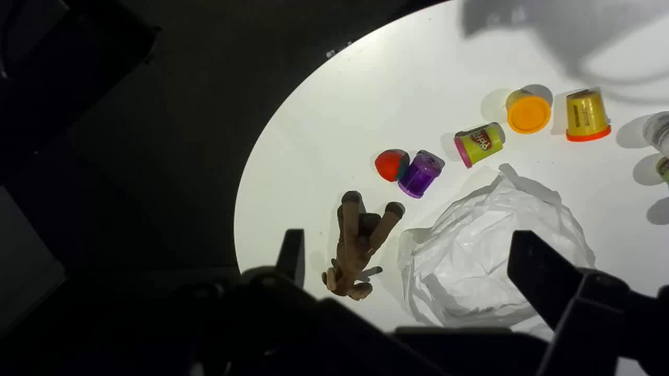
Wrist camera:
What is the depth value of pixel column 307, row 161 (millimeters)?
Pixel column 307, row 161 sits about 659 mm away.
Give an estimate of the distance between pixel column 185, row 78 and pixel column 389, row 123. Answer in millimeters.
1121 mm
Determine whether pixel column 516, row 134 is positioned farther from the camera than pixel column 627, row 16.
Yes.
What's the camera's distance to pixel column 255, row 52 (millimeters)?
Depth: 1354 mm.
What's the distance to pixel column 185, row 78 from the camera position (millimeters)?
Roughly 1449 mm.
